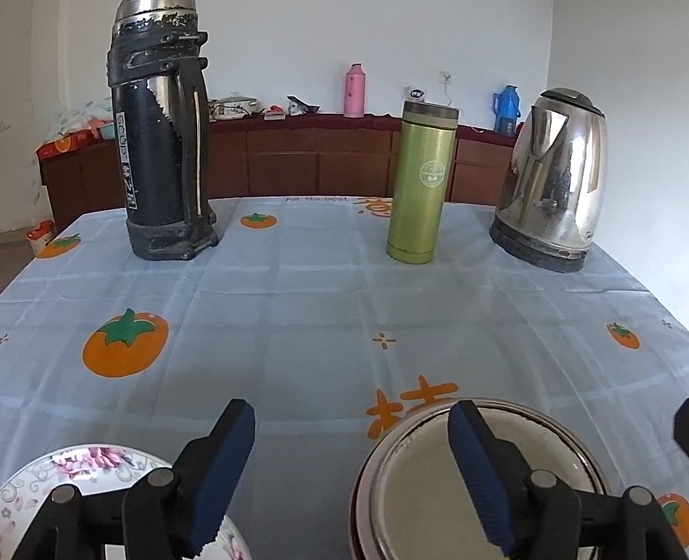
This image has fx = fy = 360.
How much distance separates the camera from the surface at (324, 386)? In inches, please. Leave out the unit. 10.1
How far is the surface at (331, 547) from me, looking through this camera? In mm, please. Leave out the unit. 153
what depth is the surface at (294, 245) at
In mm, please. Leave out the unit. 450
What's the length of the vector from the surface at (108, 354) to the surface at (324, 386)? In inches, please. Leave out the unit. 7.7
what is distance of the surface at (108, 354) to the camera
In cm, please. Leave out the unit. 26.5
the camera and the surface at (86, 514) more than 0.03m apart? yes
